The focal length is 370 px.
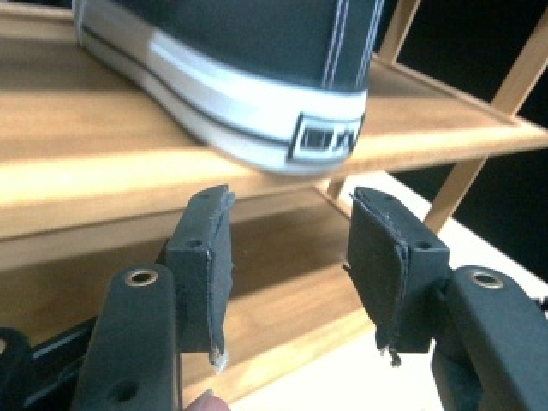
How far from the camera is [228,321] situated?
1.008 feet

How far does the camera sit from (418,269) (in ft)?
0.249

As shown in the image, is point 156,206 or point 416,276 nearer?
point 416,276

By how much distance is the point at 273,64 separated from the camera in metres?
0.121

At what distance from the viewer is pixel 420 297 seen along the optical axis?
7.8 cm

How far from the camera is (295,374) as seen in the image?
289 mm

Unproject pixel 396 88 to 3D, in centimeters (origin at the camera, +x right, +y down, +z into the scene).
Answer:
(10.6, -10.2, 32.7)

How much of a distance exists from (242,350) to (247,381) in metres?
0.029

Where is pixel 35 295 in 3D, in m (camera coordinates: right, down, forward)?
(-0.184, 0.069, 0.277)

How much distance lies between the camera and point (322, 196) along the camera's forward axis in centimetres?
51.4

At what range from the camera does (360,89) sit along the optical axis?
0.440ft

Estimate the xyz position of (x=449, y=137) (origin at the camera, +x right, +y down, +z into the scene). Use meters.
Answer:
(0.111, -0.043, 0.239)

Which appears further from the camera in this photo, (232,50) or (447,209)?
(447,209)

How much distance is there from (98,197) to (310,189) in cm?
42.6

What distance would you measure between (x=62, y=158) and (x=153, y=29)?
7.3 cm

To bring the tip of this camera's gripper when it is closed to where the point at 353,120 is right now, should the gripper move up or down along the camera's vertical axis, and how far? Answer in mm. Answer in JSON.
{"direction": "up", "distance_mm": 38}

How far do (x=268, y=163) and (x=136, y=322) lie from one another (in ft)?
0.276

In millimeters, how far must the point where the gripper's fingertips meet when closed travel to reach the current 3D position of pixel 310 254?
297

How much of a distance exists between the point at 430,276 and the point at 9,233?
10.7 cm

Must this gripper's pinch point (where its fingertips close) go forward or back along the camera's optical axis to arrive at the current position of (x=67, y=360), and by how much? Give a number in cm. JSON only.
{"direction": "back", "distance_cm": 5.2}

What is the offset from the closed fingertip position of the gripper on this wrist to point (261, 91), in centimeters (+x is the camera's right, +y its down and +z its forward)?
(-0.9, -4.5, 1.0)

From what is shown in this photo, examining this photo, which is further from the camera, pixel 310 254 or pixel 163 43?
pixel 310 254

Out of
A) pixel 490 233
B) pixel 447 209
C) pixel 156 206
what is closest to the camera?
pixel 156 206

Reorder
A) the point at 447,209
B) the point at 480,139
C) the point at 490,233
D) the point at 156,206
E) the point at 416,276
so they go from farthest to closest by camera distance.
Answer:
the point at 490,233 → the point at 447,209 → the point at 480,139 → the point at 156,206 → the point at 416,276

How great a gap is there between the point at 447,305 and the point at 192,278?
50 mm

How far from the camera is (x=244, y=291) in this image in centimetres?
33.7

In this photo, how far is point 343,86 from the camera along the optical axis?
0.127 meters
